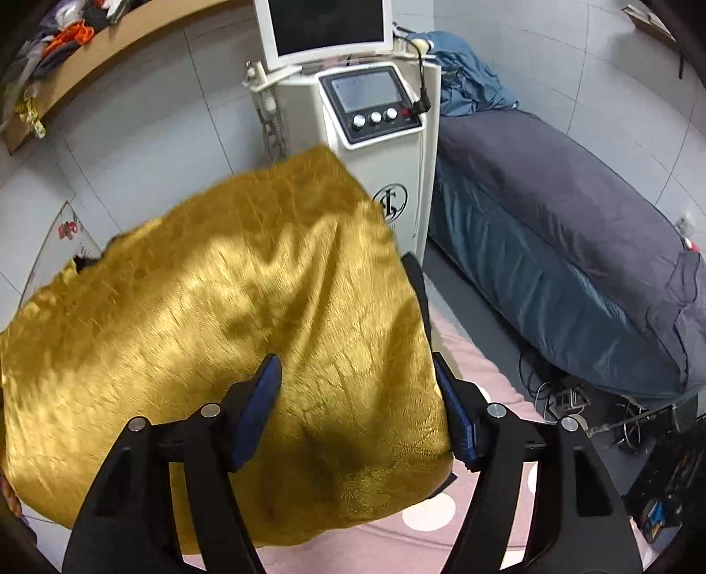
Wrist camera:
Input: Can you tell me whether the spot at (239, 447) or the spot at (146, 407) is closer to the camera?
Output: spot at (239, 447)
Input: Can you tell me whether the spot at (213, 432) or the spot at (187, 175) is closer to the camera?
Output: spot at (213, 432)
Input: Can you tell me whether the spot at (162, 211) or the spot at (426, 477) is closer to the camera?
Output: spot at (426, 477)
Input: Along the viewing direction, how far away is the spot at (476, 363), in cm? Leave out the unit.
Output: 34.3
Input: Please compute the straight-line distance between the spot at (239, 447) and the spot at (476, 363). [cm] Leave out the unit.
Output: 35.2
